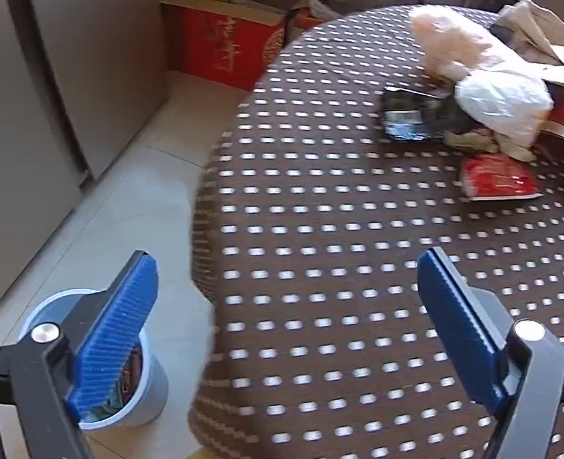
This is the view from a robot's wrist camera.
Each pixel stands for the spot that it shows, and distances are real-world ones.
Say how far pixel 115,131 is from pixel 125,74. 162 mm
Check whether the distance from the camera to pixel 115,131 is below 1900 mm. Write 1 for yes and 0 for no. 1
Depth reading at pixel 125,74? 931 mm
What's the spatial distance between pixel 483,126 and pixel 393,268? 108 mm
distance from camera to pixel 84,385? 67 mm
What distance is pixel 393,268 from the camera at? 176 mm
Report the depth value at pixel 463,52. 209 mm
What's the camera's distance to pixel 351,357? 154 mm
